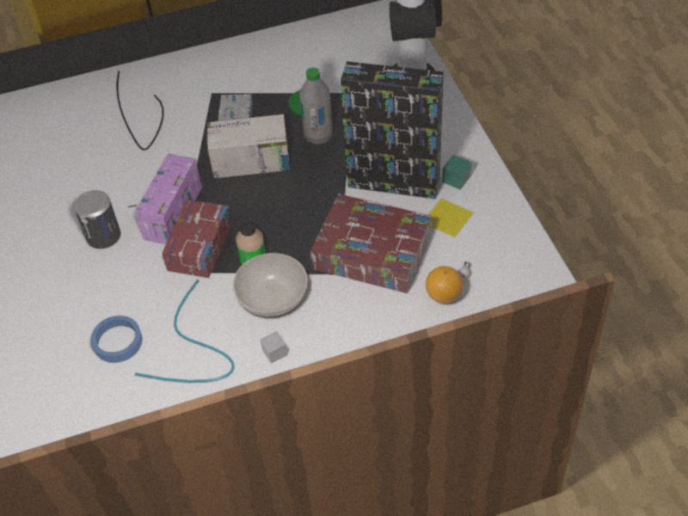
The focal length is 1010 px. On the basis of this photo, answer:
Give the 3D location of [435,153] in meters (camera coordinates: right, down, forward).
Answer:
(0.185, -0.212, 2.051)

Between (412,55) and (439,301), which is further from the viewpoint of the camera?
(412,55)

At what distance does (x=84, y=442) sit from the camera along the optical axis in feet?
5.556

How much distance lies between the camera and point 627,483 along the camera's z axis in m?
2.536

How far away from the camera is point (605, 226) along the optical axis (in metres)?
3.063

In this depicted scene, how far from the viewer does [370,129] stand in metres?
2.040

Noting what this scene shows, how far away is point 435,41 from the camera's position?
143.50 inches

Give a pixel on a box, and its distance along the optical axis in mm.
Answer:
(197,238), 2042 mm

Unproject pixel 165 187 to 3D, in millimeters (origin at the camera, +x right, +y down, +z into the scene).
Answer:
(-369, -147, 2094)

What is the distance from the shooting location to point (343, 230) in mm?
2036

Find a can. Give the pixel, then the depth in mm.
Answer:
(97, 219), 2044 mm

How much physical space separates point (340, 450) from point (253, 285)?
0.368 meters

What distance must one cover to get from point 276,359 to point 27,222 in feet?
2.184

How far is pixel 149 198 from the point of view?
2077 millimetres

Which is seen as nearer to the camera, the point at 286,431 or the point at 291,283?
the point at 286,431

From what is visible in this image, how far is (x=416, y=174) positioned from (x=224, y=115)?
1.620ft

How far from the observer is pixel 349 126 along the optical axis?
2.048 m

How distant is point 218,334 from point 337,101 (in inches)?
27.14
